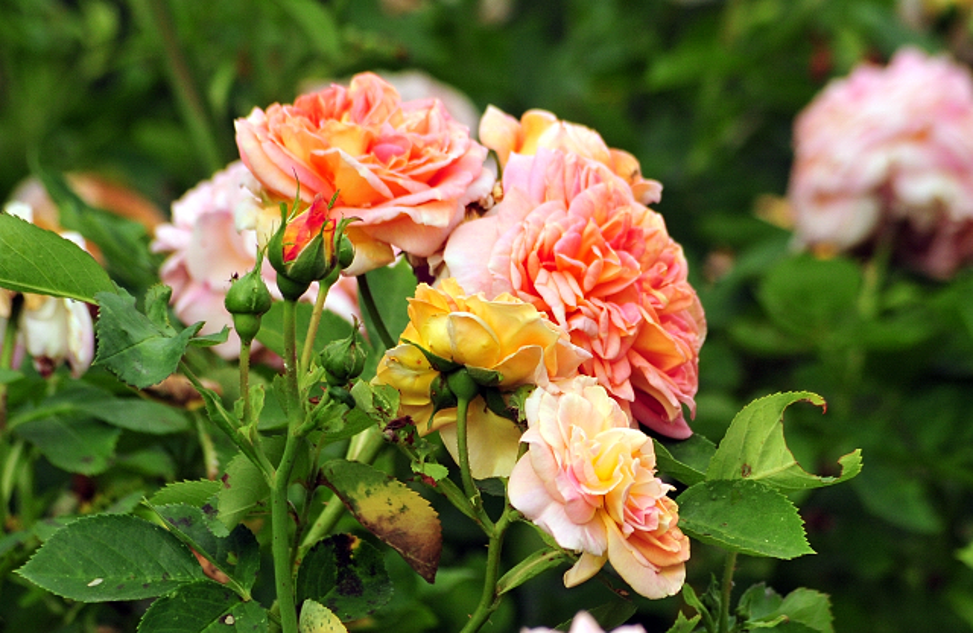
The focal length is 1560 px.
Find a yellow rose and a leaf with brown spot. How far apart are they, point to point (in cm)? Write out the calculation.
Yellow rose: at (476, 349), depth ≈ 44.3 cm
Leaf with brown spot: at (389, 513), depth ≈ 46.0 cm
Gap across the image ≈ 5.5 cm
Depth gap = 46.0 - 44.3 = 1.7 cm
Straight-line distance = sqrt(gap across the image^2 + depth gap^2) = sqrt(5.5^2 + 1.7^2) = 5.8 cm
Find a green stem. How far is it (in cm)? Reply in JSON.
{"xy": [335, 505], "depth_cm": 50.1}
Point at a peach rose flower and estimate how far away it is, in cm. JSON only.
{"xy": [593, 277], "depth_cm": 47.8}
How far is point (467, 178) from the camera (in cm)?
49.9
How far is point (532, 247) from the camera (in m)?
0.477
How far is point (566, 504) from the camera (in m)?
0.424
